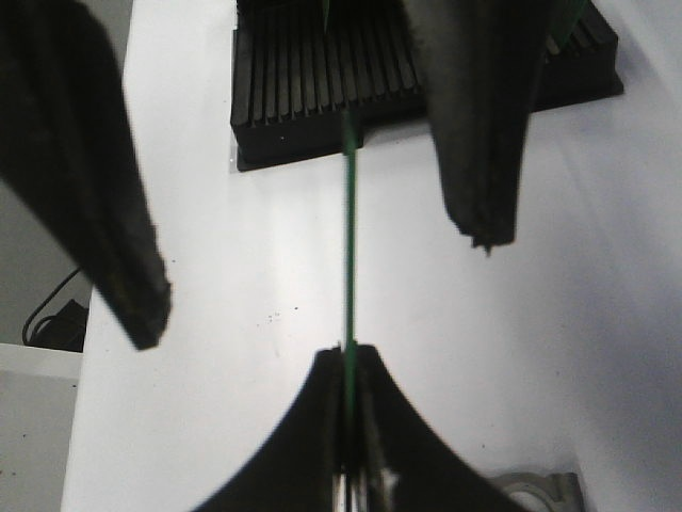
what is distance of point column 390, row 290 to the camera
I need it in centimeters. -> about 31.3cm
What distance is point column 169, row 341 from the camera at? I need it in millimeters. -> about 323mm
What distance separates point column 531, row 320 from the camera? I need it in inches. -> about 11.4in
